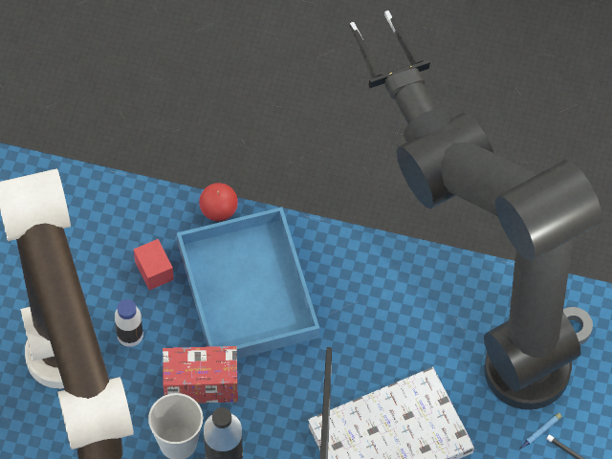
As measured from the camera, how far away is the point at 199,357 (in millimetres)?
4365

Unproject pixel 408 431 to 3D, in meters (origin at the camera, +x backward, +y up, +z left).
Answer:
(-4.365, -0.323, -0.164)

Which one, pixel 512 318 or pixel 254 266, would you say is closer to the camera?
pixel 512 318

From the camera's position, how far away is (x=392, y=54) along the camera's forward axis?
18.468 ft

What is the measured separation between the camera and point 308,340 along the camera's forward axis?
4463mm

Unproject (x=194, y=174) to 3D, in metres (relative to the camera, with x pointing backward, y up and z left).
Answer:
(-5.503, 0.111, 0.224)

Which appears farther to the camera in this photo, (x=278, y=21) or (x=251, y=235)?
(x=278, y=21)

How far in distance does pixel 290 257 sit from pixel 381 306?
0.568ft

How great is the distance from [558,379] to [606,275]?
103.9 cm

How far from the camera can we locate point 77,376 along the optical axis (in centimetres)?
388.0

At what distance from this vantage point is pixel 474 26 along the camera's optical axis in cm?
565.9

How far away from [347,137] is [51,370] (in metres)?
1.313

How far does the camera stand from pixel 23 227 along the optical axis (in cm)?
385.6

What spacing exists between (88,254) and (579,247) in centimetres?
128.2

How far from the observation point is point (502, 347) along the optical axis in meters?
4.293

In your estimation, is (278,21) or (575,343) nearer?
(575,343)

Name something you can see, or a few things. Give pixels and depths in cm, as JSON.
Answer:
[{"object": "box", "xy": [202, 373], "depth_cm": 435.2}]

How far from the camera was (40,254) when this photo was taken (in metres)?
3.864
